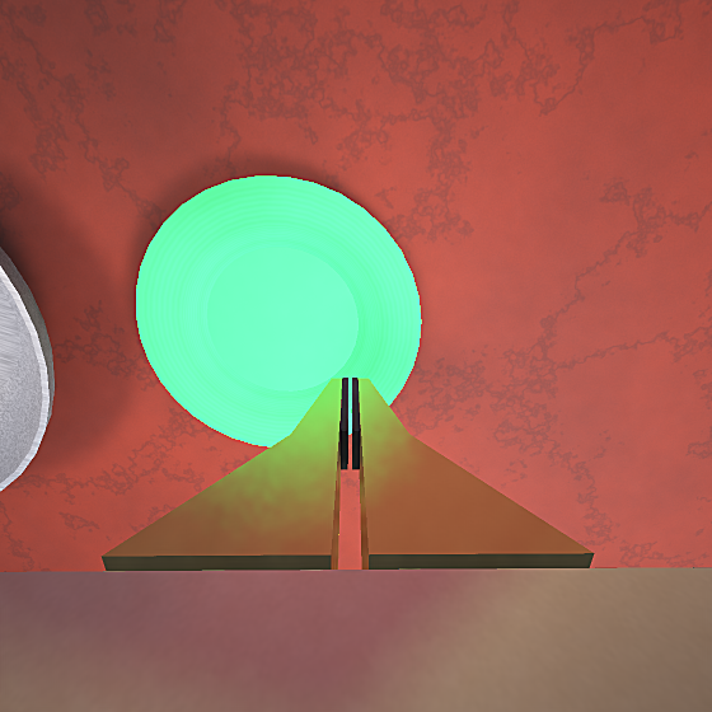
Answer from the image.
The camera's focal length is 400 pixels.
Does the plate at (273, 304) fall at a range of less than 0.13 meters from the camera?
no
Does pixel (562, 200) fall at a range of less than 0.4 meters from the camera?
yes
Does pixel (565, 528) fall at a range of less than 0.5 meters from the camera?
yes
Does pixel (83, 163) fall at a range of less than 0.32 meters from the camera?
yes
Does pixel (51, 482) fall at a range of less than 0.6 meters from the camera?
yes
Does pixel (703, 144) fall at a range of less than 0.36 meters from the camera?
yes
